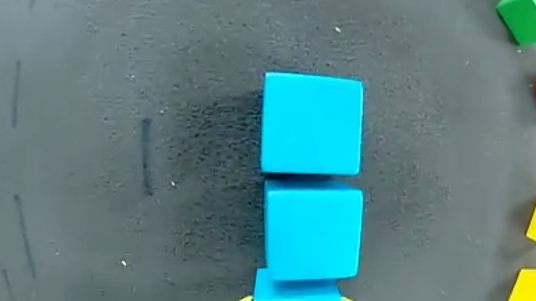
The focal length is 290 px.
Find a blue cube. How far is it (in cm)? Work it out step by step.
Position in the image: (311, 113)
Edge pixels: (263, 122), (360, 127)
Apparent span = √((360 − 263)² + (127 − 122)²) = 97 px
Physical span ≈ 2.9 cm
Depth = focal length × physical span ÷ apparent span = 290 × 2.9 ÷ 97 = 8.7 cm
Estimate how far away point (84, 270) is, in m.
0.107
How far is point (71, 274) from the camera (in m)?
0.106
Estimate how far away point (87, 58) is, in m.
0.091
